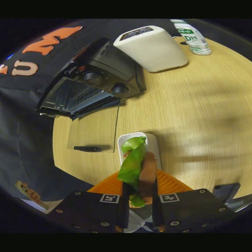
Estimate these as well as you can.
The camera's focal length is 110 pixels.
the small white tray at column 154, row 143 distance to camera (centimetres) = 22.7
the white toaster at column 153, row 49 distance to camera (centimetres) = 18.5
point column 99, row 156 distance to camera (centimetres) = 33.7
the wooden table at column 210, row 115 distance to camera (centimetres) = 18.9
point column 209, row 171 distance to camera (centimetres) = 16.6
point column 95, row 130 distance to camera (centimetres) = 37.2
